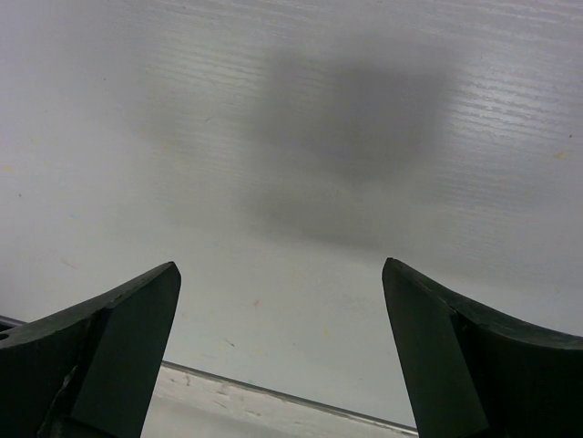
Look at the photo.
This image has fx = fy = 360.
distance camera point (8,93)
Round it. 18 centimeters
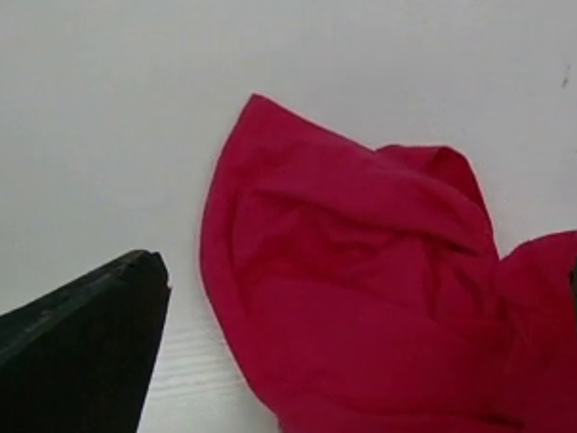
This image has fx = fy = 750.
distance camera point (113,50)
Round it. 50 centimeters
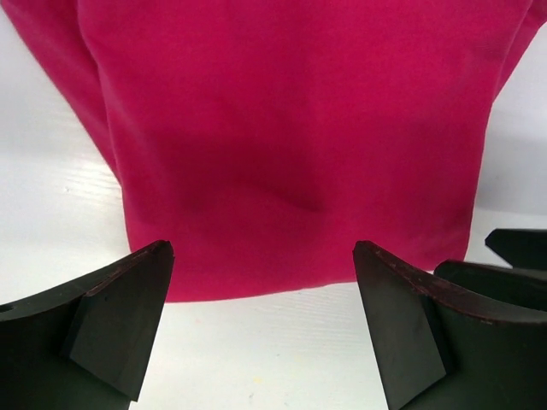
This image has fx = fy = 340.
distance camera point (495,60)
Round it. 17 centimeters
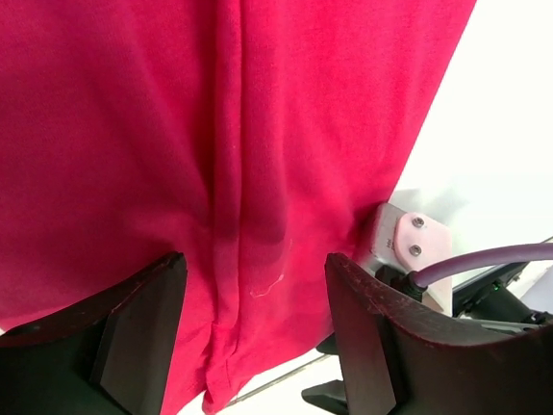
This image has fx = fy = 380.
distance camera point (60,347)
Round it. 7 centimeters
